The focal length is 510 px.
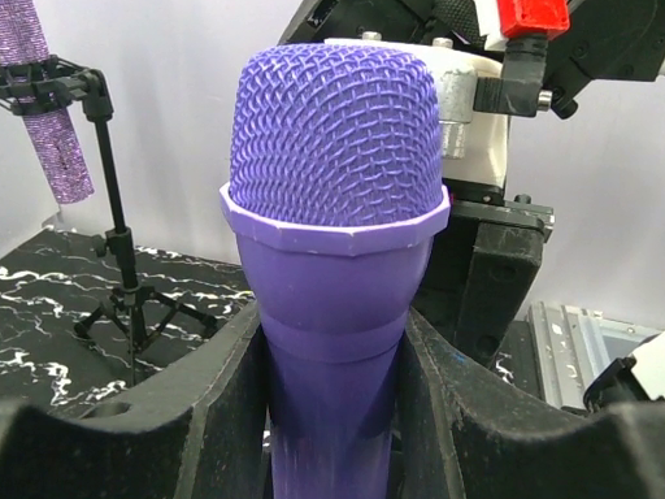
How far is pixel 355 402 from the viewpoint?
0.116 meters

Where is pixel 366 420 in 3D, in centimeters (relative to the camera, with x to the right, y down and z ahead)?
(0.8, 4.1, 12.0)

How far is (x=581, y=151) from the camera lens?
58.8 centimetres

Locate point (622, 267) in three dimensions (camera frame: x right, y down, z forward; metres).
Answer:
(0.382, 0.023, 0.659)

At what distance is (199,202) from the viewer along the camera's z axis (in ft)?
2.416

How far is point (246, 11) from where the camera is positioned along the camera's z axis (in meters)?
0.579

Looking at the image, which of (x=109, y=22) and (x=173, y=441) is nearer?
(x=173, y=441)

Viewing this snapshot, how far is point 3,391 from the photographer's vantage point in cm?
52.5

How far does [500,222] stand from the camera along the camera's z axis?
0.167 m

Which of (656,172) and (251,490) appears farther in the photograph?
(656,172)

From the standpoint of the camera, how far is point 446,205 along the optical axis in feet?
0.333

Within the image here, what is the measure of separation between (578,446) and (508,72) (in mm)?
106

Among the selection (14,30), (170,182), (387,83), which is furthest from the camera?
(170,182)

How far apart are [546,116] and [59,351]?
2.022ft

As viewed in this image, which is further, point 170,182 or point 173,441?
point 170,182

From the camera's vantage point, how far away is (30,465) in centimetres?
3.7

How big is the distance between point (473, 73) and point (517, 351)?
57.9 cm

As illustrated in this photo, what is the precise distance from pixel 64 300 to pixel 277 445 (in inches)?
24.21

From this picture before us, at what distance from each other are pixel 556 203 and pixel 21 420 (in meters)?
0.671

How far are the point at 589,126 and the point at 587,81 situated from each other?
16.09 inches

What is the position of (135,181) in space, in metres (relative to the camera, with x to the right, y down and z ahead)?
(-0.286, -0.099, 0.743)

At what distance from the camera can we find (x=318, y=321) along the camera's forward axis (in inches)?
4.02

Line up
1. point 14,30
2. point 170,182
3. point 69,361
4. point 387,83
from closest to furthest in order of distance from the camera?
point 387,83 < point 14,30 < point 69,361 < point 170,182
